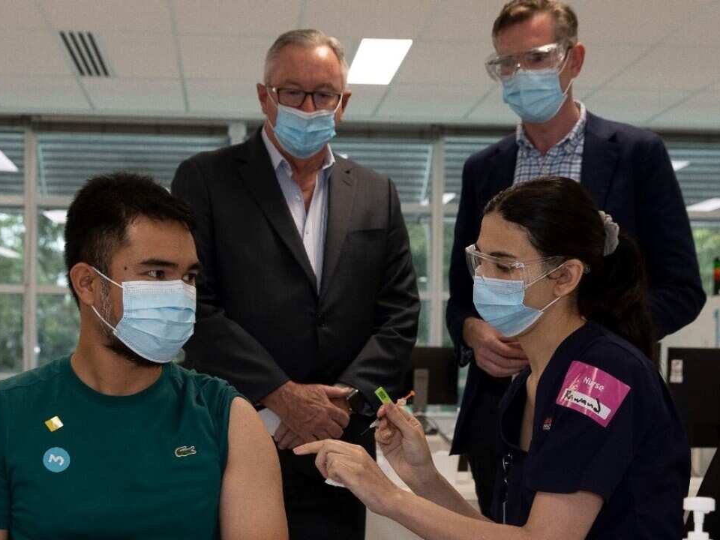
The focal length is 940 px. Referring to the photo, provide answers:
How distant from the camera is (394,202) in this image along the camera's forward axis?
7.84 feet

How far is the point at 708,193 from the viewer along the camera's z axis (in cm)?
827

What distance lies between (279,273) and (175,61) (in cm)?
415

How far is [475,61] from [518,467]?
4.64 metres

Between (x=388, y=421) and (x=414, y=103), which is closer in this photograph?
(x=388, y=421)

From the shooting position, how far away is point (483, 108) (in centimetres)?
719

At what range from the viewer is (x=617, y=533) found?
143cm

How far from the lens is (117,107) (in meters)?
7.21

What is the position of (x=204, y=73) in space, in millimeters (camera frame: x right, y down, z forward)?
(-1040, -1311, 6280)

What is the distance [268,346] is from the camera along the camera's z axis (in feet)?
7.07

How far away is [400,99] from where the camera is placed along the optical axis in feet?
22.7

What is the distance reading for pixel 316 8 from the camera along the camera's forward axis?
503 centimetres

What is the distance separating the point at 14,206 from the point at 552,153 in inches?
254

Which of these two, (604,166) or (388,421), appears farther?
(604,166)

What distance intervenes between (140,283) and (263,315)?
605mm

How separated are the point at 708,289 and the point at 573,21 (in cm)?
661

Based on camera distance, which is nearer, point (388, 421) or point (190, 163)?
point (388, 421)

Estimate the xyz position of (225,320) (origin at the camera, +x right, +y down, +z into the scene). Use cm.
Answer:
(-30, 11, 208)

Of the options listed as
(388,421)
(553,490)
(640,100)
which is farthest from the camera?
(640,100)

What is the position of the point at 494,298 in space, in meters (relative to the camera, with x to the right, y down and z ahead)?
(0.24, 0.05, 1.66)

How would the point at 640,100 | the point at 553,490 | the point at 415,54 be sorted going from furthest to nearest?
1. the point at 640,100
2. the point at 415,54
3. the point at 553,490

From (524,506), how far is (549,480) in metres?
0.14

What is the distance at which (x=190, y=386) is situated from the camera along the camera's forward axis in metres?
1.57
